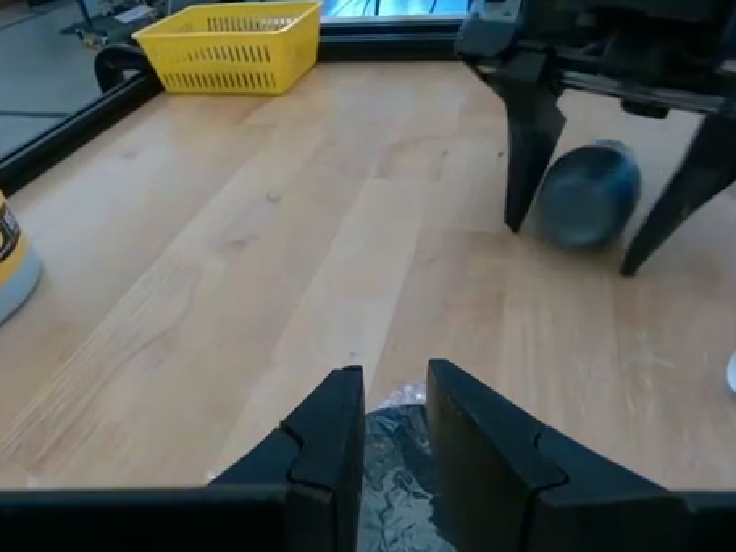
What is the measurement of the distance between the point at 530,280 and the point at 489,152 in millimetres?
133

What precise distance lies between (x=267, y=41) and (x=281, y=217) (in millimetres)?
209

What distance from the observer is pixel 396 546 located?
15.0 centimetres

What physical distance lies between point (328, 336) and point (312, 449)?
6.35 inches

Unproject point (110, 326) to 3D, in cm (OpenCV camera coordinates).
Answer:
(-12.4, 2.4, 24.4)

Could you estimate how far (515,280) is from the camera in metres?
0.25

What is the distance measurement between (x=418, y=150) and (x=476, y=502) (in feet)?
1.02

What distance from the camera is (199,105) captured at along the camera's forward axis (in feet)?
1.55

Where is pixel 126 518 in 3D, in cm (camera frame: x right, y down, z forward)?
(-1.7, 1.7, 3.5)

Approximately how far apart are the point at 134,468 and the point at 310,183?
0.685 feet

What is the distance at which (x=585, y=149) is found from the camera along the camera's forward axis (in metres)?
0.25

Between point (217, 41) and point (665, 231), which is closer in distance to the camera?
point (665, 231)

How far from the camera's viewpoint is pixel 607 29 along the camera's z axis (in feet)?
0.74

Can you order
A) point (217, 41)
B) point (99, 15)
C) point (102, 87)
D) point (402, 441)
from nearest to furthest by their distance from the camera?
point (402, 441), point (217, 41), point (102, 87), point (99, 15)

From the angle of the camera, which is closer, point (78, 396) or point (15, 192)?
point (78, 396)

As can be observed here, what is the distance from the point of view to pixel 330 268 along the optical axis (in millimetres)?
267

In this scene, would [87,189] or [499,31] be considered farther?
[87,189]

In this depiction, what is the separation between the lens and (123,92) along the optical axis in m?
0.47

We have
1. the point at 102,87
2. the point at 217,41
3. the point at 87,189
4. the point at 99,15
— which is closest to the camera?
the point at 87,189

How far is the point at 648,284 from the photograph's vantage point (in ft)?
0.79

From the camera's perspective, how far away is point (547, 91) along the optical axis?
0.820 feet

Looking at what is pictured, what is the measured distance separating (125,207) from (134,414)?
0.18 meters

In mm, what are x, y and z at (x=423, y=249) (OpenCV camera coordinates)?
(29, -14, 275)
